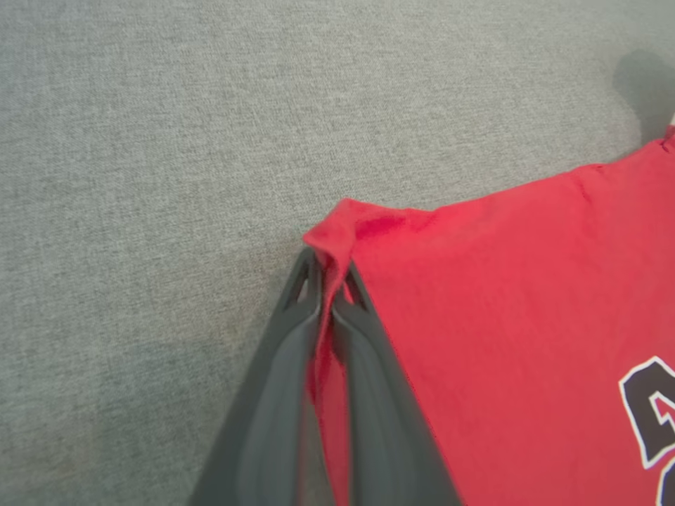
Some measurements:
How far is pixel (x=498, y=199) from me, looking through this camera?
a. 3 centimeters
b. 9 centimeters
c. 5 centimeters
d. 17 centimeters

d

ok so pixel (x=210, y=24) and pixel (x=544, y=198), which one is further away from the camera in this shot
a. pixel (x=210, y=24)
b. pixel (x=544, y=198)

b

Need depth of pixel (x=529, y=84) from the camera.
a. 12 centimeters
b. 21 centimeters

b

Now find how far pixel (x=544, y=198) is from pixel (x=210, y=24).
a. 19 centimeters
b. 67 centimeters
c. 10 centimeters
d. 35 centimeters

a

